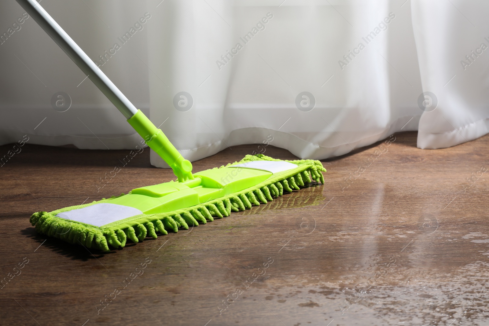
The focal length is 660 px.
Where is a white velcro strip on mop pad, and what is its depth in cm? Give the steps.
Pixel: (100, 213)
Opposite edges: (56, 215), (141, 211)
Size in pixels = sqrt((141 - 56)^2 + (215 - 211)^2) = 85 px
Real size ≈ 10.9 cm
Distance = focal length * real size / size in pixels = 660 * 10.9 / 85 = 84.6 cm
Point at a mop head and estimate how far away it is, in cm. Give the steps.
Pixel: (179, 203)
Opposite edges: (39, 232), (323, 168)
Size in pixels = sqrt((323 - 39)^2 + (232 - 168)^2) = 291 px
Real size ≈ 39.3 cm
Distance = focal length * real size / size in pixels = 660 * 39.3 / 291 = 89.1 cm
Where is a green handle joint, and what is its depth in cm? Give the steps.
Pixel: (162, 146)
Opposite edges: (133, 115), (192, 179)
Size in pixels = sqrt((192 - 133)^2 + (179 - 115)^2) = 87 px
Real size ≈ 12.5 cm
Distance = focal length * real size / size in pixels = 660 * 12.5 / 87 = 94.8 cm
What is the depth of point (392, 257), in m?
0.809
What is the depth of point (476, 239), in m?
0.858
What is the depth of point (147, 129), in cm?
94.1
